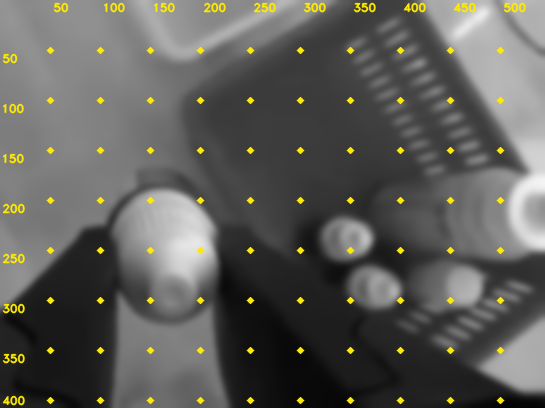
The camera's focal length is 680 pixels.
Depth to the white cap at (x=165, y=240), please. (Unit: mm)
97

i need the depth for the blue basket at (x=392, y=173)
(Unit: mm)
356

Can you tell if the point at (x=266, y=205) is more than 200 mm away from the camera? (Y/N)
Y

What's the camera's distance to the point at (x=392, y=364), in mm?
70

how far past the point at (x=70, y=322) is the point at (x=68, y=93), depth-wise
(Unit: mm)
231

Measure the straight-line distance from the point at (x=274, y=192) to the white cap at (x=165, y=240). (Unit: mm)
239

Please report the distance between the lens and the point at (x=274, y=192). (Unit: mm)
335

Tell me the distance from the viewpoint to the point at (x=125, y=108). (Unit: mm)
312

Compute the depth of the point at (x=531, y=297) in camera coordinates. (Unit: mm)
320

